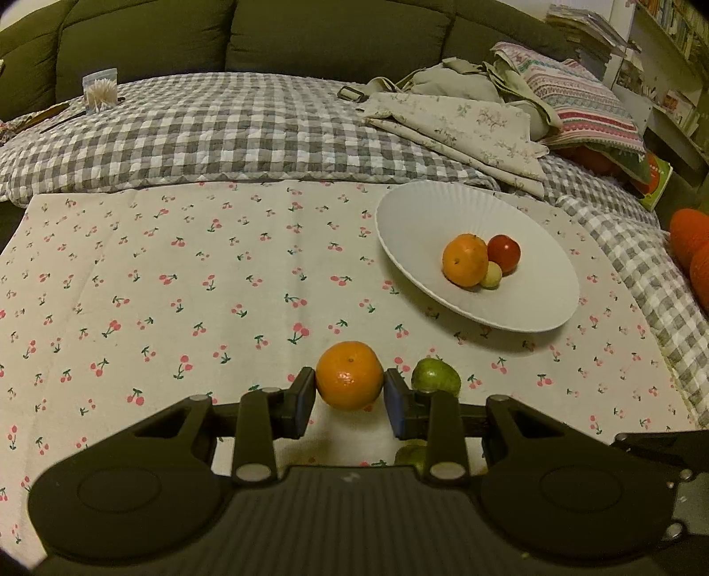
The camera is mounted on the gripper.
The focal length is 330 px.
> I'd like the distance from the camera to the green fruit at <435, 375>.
8.0 in
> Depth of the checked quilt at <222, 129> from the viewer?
14.0 in
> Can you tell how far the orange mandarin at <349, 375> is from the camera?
5.5 in
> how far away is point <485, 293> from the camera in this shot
11.3 in
